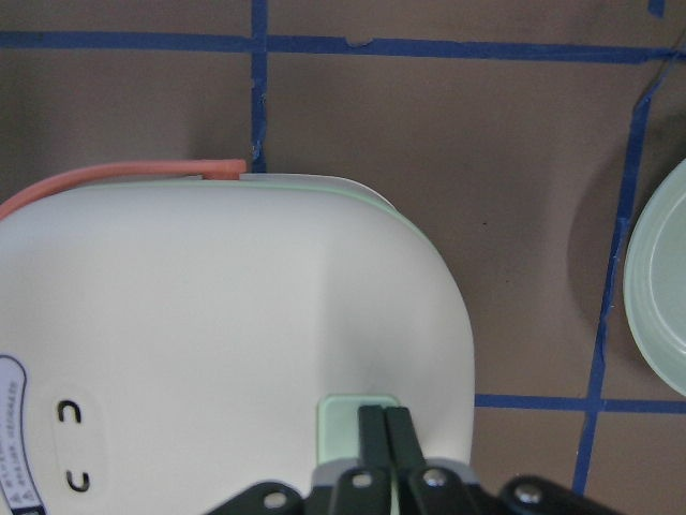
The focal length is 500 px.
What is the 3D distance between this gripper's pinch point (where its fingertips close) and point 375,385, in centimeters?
1.7

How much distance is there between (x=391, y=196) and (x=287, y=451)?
0.201m

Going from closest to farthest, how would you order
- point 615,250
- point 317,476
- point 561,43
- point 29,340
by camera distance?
point 317,476 → point 29,340 → point 561,43 → point 615,250

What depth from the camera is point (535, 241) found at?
0.336 metres

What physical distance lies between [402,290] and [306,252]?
3.4 cm

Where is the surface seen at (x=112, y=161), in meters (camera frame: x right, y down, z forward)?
(-0.157, -0.061, 0.326)

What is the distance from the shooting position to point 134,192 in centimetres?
16.9

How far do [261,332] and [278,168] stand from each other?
0.188m

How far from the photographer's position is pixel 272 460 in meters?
0.167

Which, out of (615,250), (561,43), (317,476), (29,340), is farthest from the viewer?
(615,250)

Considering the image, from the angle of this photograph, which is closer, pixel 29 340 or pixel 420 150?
pixel 29 340

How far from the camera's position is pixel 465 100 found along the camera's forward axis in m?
0.316

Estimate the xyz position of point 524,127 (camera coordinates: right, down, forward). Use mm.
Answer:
(113, -82, 320)

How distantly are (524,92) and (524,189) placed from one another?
0.201ft

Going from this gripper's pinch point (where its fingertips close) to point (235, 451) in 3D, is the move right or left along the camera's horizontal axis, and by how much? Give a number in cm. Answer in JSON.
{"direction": "left", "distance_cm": 4.9}

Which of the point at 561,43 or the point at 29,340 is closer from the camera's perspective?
the point at 29,340

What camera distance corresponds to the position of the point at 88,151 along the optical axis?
32.5 centimetres

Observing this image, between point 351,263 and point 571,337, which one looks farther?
point 571,337

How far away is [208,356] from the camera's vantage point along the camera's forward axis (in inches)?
6.28

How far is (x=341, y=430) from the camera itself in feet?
0.520

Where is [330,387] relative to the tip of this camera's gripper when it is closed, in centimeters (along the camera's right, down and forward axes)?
(-1.7, -1.7, 0.2)

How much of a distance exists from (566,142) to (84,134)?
314 millimetres

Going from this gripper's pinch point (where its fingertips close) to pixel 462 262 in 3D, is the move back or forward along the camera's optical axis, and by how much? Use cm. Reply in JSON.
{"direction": "forward", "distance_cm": 18.0}

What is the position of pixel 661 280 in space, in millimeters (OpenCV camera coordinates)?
(210, 18, 332)

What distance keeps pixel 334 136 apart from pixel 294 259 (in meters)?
0.183

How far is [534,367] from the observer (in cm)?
35.5

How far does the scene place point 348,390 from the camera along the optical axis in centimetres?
16.2
